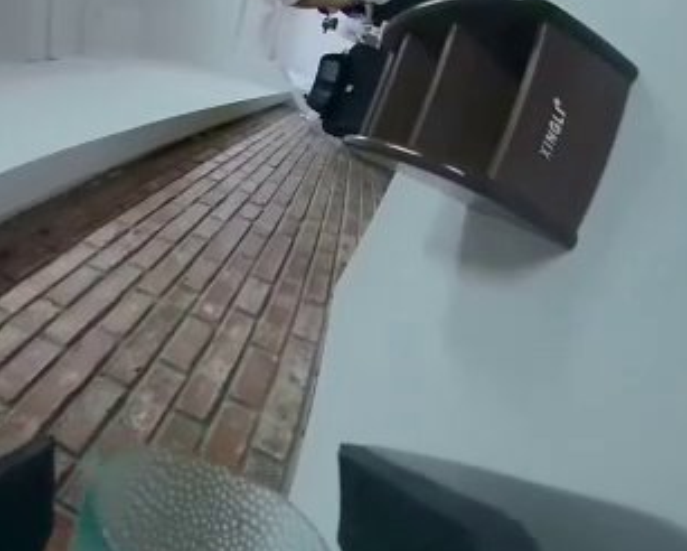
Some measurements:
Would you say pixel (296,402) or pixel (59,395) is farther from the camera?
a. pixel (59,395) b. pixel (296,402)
b
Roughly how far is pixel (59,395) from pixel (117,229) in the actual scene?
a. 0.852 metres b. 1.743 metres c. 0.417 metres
c
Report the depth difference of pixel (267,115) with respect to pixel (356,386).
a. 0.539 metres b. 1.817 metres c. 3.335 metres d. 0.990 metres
b
